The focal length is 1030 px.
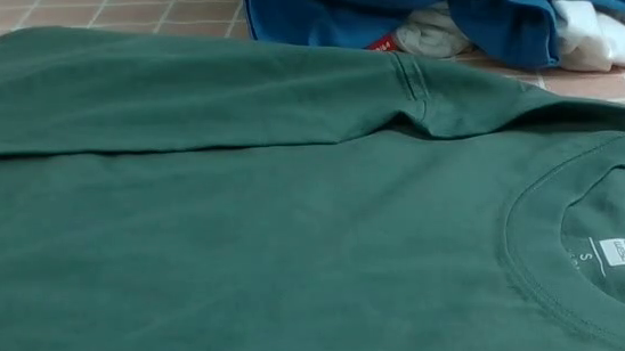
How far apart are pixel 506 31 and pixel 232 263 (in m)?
0.236

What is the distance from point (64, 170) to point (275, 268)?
5.11 inches

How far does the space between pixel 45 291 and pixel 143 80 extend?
0.141m

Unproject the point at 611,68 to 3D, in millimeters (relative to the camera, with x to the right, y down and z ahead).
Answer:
(169, -61, 580)

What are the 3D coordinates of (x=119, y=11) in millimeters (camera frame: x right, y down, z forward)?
(-129, -109, 734)

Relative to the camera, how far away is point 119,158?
50.6cm

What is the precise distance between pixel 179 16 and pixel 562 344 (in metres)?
0.422

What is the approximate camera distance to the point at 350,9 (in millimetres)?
595

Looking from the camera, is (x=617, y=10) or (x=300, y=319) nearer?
(x=300, y=319)

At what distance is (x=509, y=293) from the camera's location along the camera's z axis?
1.307 ft

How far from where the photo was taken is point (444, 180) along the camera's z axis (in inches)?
18.72

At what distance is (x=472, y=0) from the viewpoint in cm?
58.7

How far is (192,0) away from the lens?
739 millimetres

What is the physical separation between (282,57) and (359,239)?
130 millimetres

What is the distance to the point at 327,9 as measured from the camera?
0.597 meters

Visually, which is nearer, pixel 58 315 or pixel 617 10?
pixel 58 315

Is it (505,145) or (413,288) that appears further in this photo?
(505,145)

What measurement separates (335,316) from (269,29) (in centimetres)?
25.5

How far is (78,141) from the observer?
51.3 cm

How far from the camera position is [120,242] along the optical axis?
44.8 centimetres

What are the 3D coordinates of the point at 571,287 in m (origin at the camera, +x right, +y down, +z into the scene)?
(0.102, 0.044, 0.397)
